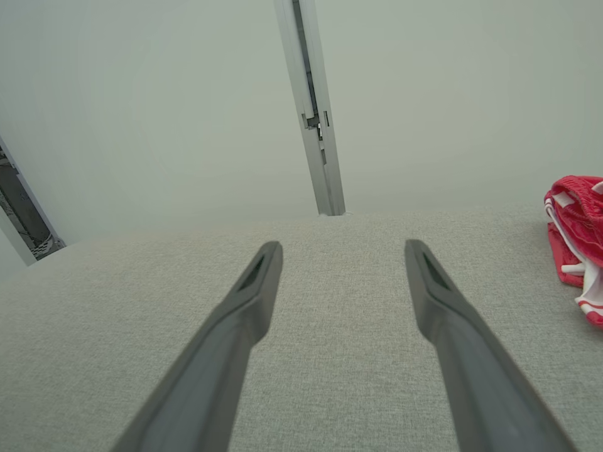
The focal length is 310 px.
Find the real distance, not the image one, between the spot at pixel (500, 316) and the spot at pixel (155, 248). Straight line: 498 millimetres.
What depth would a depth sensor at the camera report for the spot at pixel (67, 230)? That's 1149 millimetres.
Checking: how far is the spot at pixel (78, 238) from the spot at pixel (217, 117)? About 746 millimetres.
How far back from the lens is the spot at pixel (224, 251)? Approximately 465 millimetres.
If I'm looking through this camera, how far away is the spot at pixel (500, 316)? Its depth is about 250 millimetres.
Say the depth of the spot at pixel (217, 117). It's roughly 802 millimetres from the lens.
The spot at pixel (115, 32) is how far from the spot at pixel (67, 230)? About 717 millimetres, straight-line.
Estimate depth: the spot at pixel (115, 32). Close to 767 millimetres.
